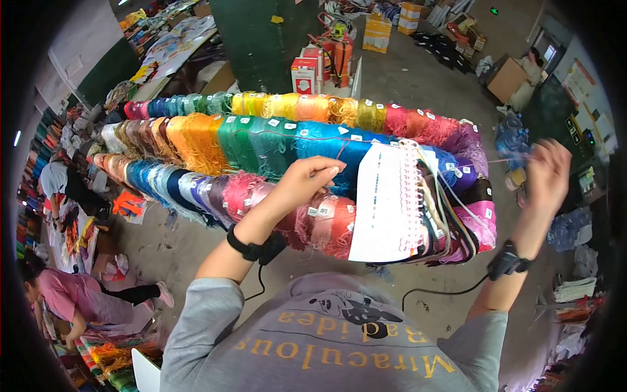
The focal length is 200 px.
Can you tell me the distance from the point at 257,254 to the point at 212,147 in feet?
1.483

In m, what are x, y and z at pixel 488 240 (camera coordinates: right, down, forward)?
(0.488, 0.119, 0.405)

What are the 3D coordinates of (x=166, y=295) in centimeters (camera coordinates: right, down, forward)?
(-125.5, 81.3, 119.3)

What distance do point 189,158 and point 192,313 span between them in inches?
24.39

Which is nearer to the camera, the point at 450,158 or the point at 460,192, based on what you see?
the point at 450,158

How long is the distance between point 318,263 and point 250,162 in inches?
40.23

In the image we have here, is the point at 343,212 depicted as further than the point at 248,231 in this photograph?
Yes

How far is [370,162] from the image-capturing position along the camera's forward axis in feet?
1.581

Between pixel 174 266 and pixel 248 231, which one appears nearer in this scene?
pixel 248 231

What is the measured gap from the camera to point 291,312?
0.852ft

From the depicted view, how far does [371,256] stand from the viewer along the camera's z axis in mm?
450

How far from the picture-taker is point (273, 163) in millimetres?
606

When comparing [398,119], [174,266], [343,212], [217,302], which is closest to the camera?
[217,302]

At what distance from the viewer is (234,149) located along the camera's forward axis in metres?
0.578

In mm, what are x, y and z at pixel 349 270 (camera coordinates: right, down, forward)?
(244, 525, 1395)

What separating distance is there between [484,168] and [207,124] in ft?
2.915

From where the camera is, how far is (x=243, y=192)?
50.8cm

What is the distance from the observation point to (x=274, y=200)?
299mm

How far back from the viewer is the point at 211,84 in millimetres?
1513

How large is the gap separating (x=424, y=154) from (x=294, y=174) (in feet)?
1.232

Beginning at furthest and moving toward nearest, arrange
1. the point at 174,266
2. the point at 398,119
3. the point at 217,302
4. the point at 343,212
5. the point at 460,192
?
the point at 174,266 → the point at 398,119 → the point at 460,192 → the point at 343,212 → the point at 217,302

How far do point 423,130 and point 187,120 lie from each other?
0.824 m

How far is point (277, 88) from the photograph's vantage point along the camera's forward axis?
1172 millimetres
